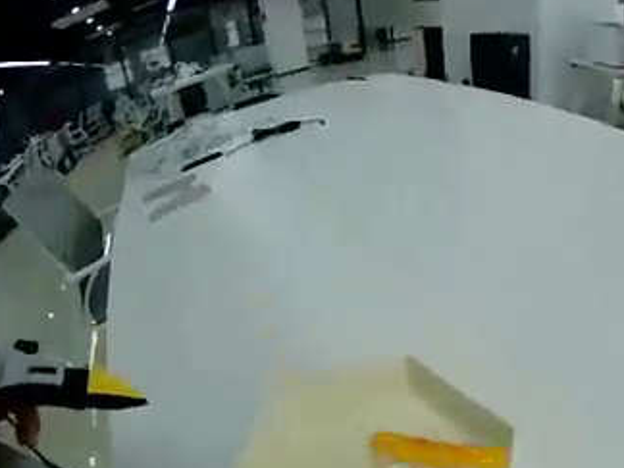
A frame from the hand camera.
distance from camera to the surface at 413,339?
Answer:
38 centimeters
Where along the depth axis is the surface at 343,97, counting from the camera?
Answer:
142 centimeters
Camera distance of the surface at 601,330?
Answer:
32 centimeters
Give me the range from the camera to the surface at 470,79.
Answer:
286 centimeters
